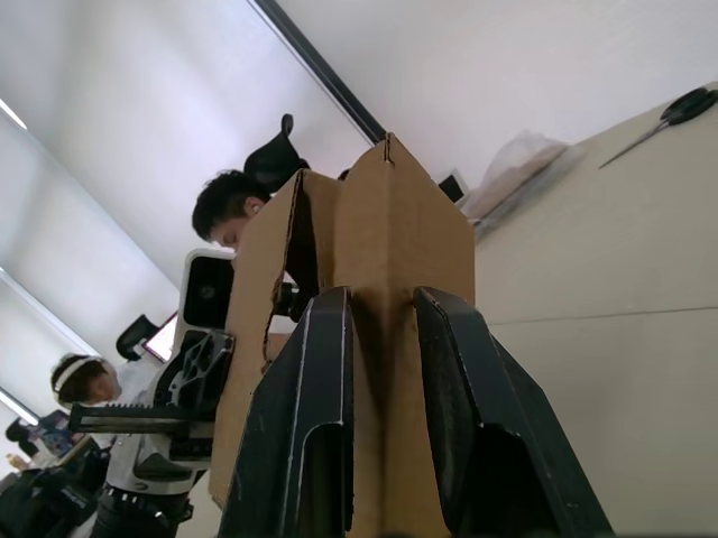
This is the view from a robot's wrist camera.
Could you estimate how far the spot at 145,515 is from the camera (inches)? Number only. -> 10.9
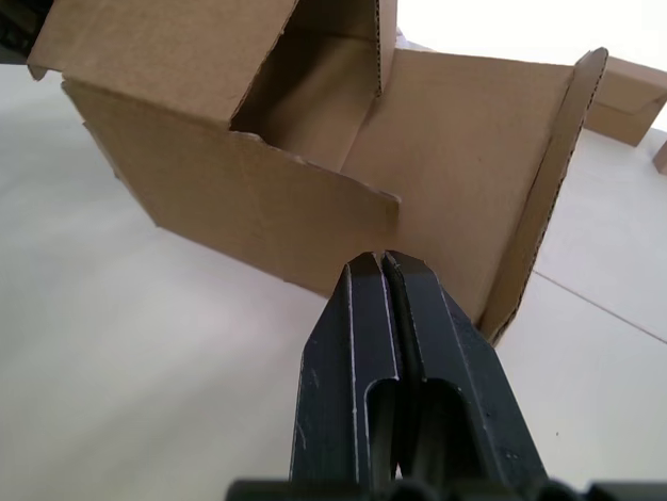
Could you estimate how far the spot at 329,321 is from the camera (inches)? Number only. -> 2.7
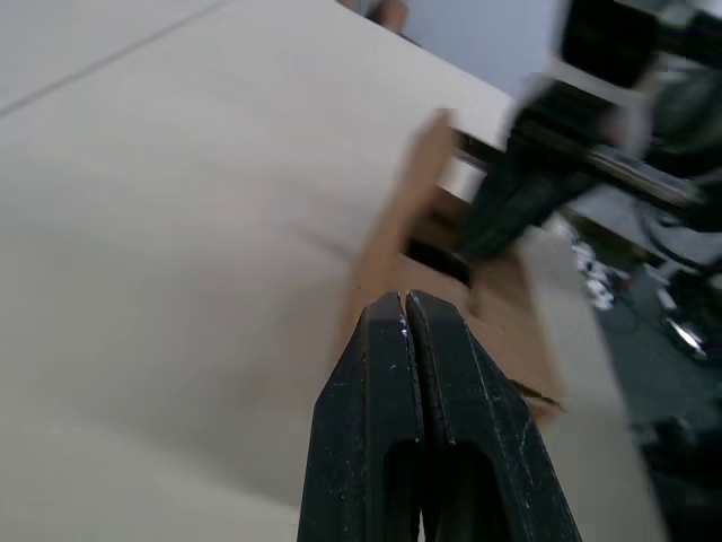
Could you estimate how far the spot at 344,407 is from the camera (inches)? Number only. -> 2.5
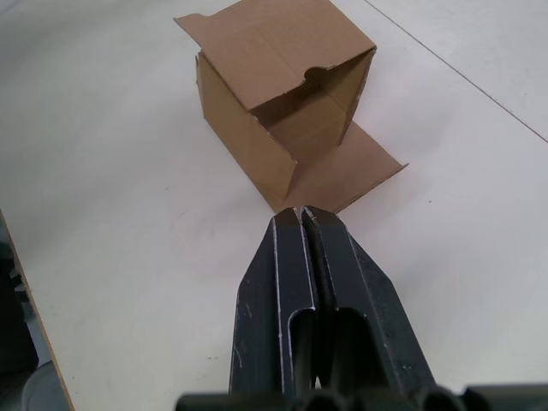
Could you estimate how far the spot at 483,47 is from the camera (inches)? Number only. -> 12.0
